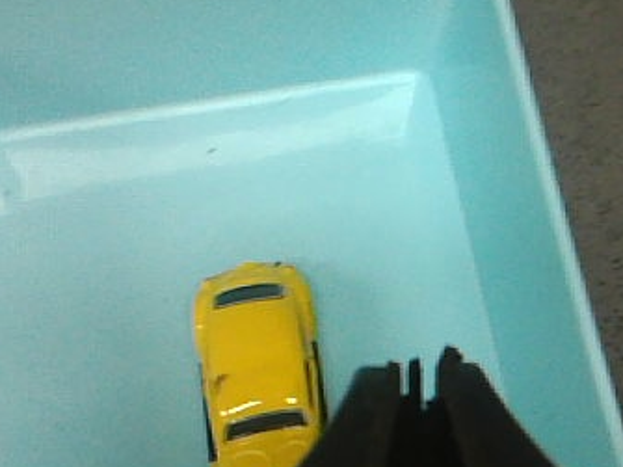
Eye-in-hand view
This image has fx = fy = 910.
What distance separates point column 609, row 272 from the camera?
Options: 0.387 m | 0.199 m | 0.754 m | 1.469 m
0.387 m
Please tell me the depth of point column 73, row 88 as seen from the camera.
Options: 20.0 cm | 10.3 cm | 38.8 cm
38.8 cm
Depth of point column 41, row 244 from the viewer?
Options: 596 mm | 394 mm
394 mm
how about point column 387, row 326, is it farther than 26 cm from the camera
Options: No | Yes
Yes
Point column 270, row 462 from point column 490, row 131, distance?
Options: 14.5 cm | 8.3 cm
14.5 cm
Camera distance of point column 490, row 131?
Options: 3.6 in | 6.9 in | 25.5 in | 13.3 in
13.3 in
